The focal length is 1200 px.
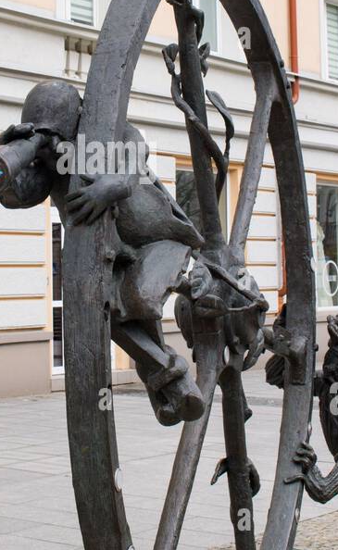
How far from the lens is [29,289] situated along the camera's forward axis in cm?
1350

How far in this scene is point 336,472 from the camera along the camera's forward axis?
495cm

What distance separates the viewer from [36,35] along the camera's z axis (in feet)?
44.7

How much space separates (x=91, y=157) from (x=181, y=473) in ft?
3.91

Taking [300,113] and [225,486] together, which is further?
[300,113]

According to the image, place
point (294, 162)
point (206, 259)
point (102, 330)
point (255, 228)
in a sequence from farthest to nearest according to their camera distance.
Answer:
point (255, 228) → point (294, 162) → point (206, 259) → point (102, 330)

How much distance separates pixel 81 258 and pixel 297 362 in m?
2.15

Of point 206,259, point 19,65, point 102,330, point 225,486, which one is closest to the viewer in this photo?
point 102,330

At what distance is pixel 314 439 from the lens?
10.3 m

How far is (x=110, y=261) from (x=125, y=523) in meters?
0.66

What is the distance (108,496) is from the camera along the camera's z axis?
3033 millimetres

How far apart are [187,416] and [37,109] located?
36.0 inches

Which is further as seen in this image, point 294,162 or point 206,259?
point 294,162

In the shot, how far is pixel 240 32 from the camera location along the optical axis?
457cm

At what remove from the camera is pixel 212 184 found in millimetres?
4108

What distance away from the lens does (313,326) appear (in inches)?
203

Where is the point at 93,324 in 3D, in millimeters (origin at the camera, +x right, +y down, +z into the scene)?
(-190, 123, 3013)

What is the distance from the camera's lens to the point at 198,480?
8.15m

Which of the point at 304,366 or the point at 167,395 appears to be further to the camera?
the point at 304,366

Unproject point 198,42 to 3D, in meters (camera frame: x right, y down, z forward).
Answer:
(0.10, -0.80, 4.10)

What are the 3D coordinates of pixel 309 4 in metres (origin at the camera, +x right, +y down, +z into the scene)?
(2.24, -4.31, 19.04)

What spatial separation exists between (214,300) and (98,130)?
1.08 m

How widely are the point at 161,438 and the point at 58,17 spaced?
583 centimetres
